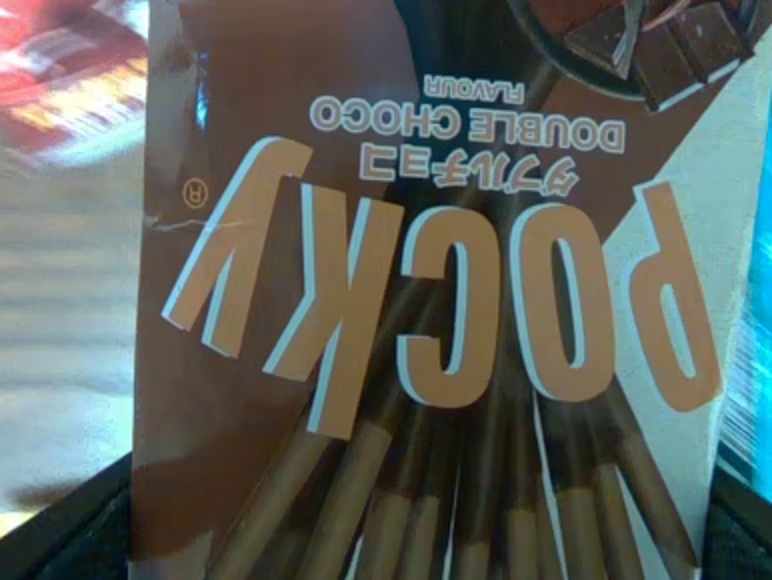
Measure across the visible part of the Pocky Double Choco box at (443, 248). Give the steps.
Real span ~ 6.7 cm
Edges: (145, 244), (749, 253)
Span in the image = sqrt((749 - 145)**2 + (253 - 244)**2) = 604 px
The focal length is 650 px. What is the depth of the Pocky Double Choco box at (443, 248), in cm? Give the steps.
Depth = focal length * real span / span in the image = 650 * 6.7 / 604 = 7.2 cm
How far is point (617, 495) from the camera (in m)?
0.07
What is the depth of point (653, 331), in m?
0.07
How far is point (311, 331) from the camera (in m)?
0.07
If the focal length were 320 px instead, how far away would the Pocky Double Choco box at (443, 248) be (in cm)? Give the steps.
Depth = focal length * real span / span in the image = 320 * 6.7 / 604 = 3.5 cm
